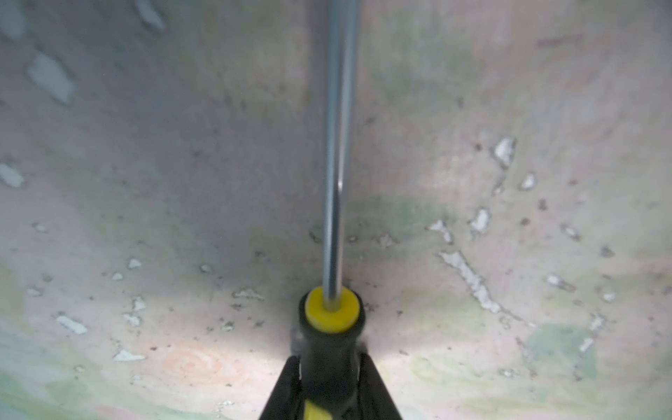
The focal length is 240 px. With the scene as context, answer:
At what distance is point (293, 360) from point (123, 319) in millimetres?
64

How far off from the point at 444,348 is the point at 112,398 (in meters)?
0.183

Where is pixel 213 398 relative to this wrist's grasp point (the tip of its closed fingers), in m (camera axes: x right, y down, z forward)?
(-0.063, 0.041, 0.034)

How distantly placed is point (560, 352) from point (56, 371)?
224 mm

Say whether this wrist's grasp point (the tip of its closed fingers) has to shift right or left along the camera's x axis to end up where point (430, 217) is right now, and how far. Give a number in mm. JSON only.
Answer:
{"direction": "right", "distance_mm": 24}

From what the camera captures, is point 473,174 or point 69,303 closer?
point 473,174

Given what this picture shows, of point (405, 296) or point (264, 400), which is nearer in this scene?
point (405, 296)

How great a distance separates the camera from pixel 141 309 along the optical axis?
81 mm

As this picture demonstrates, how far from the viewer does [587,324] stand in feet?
0.245

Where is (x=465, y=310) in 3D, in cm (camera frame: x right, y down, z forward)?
(4.1, 2.6, 7.2)

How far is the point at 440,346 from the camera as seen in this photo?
0.276 ft

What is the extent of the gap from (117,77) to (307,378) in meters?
0.082

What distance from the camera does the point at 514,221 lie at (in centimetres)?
5.4

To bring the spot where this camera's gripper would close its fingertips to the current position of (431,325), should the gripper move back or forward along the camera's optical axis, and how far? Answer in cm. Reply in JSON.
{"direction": "back", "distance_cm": 1.7}

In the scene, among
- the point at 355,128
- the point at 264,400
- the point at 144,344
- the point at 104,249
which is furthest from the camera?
the point at 264,400

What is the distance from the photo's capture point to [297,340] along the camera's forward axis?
86 millimetres

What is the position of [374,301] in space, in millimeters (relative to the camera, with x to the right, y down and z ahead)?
(13, 23, 71)

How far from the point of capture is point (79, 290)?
0.258 ft

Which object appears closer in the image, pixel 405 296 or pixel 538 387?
pixel 405 296

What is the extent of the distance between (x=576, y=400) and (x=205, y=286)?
0.541ft

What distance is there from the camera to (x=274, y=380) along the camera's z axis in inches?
4.29

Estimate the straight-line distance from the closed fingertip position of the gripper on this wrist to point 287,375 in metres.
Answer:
0.020

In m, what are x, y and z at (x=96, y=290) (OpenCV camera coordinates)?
(-0.078, 0.022, 0.078)

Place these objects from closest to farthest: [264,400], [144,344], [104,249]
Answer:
[104,249] → [144,344] → [264,400]

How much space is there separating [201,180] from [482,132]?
5.8 cm

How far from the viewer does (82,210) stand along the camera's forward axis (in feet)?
0.196

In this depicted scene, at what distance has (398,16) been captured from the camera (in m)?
0.037
